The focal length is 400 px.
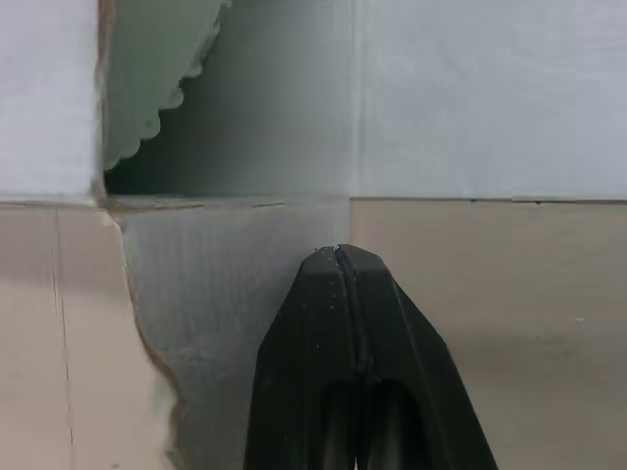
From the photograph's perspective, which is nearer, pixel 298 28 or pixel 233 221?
pixel 233 221

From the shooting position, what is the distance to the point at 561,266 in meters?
0.099

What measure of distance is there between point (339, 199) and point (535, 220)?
0.054 m

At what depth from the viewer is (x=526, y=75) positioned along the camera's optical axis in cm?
10.0

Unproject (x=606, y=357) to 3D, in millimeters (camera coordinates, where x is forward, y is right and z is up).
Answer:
(96, 72, -30)

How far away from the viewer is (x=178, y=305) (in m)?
0.067

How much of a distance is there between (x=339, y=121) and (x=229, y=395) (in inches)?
3.39

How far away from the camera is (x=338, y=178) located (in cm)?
12.4

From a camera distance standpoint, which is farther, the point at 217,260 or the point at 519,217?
the point at 519,217

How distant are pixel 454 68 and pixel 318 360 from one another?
8.9 cm

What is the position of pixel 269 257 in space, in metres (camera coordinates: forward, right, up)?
(0.082, -0.009, -0.005)

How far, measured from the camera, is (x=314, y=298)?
0.069 metres

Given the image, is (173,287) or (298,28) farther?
(298,28)

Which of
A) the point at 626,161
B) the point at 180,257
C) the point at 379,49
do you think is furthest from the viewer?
the point at 379,49

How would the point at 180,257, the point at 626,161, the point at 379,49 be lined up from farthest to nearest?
the point at 379,49 > the point at 626,161 > the point at 180,257

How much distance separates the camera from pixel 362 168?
4.75 inches

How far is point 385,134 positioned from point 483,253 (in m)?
0.044

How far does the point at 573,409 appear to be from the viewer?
0.099m

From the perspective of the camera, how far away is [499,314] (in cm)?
10.6

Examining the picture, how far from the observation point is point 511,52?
102 mm

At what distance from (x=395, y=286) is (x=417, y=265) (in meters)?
0.044

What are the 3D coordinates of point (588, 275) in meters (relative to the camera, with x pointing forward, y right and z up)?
(0.097, 0.068, -0.010)

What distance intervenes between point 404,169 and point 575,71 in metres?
0.047
